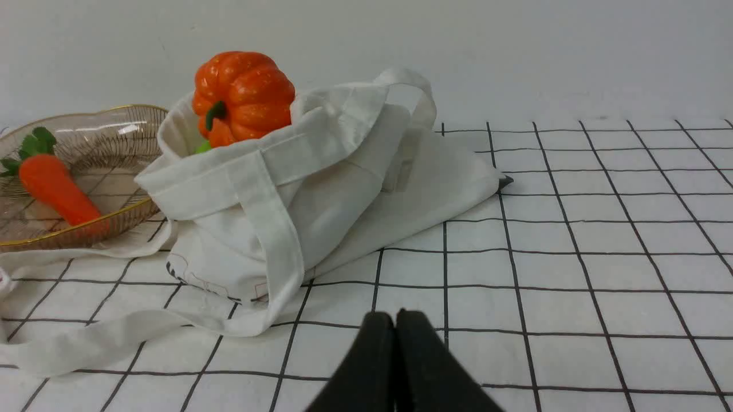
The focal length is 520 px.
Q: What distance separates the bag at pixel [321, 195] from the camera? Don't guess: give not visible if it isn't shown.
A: Approximately 14.2 inches
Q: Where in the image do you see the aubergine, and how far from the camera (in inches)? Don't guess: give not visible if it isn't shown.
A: not visible
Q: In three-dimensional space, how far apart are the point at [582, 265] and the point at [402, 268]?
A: Approximately 5.0 inches
